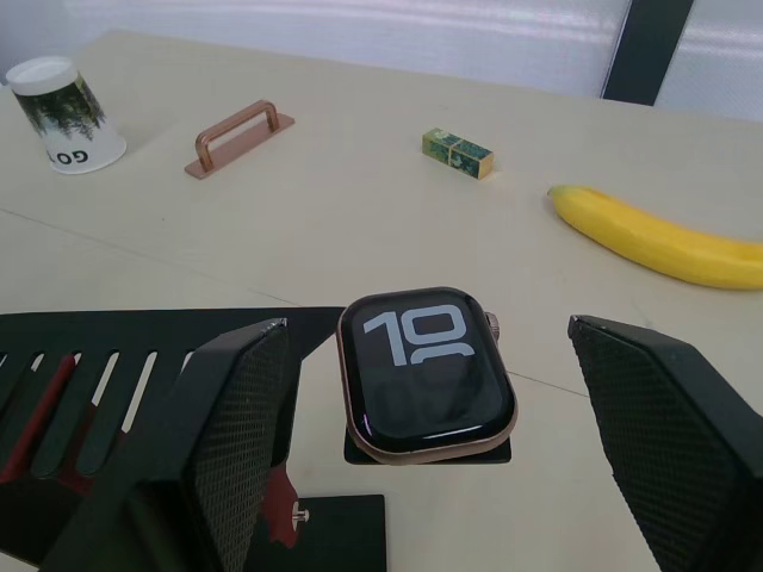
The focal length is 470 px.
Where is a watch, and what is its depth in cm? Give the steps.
Position in the image: (425, 378)
Edge pixels: (343, 385), (503, 365)
Size in the image = sqrt((503 - 343)^2 + (385 - 365)^2) = 161 px
Real size: about 3.4 cm
Distance = focal length * real size / size in the image = 470 * 3.4 / 161 = 9.9 cm
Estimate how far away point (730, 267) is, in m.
0.322
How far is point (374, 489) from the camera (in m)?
0.249
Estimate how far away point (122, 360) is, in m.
0.119
